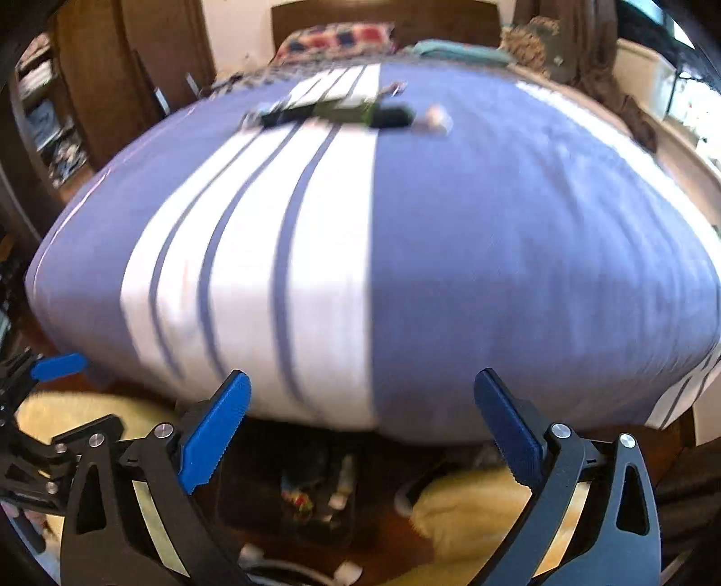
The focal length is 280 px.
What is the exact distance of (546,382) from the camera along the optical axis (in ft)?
0.440

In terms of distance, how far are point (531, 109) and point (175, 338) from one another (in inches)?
25.38

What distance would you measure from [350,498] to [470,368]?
471 mm

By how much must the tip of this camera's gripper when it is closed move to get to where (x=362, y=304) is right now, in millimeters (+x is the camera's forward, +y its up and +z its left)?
(14, 33, 0)

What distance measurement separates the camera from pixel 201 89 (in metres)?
1.283

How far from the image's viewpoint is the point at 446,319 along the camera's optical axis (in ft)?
0.452

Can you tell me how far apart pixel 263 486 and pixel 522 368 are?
0.556 meters

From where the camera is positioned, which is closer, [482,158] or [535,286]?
[535,286]

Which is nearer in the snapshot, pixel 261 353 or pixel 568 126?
pixel 261 353

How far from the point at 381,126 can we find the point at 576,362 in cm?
26.6

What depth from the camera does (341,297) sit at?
14.4cm

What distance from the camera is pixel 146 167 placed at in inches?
12.79

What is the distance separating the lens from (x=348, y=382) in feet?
0.503

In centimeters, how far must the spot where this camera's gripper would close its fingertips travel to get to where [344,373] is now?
2.5

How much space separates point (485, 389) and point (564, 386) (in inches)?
3.52

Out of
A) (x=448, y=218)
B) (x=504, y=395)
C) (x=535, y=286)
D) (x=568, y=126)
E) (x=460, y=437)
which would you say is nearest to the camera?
(x=504, y=395)

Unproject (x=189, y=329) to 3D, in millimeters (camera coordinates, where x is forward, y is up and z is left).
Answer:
(158, -22, 113)

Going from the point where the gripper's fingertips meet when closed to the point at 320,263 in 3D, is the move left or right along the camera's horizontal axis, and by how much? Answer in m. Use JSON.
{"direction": "left", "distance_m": 0.023}

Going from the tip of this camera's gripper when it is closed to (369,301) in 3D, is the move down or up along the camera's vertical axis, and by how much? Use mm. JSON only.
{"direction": "up", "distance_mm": 34}

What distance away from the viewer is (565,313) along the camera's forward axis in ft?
0.423

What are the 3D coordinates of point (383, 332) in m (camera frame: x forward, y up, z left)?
(0.143, -0.018, -0.012)

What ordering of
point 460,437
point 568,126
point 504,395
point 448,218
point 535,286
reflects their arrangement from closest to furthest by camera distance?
point 504,395
point 535,286
point 448,218
point 460,437
point 568,126

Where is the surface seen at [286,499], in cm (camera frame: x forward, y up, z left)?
(43.6, -40.7, 14.8)

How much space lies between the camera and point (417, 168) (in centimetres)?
18.7

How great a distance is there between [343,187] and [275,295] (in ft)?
0.280

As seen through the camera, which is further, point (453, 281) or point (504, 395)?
point (453, 281)

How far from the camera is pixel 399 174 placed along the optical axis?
0.182m
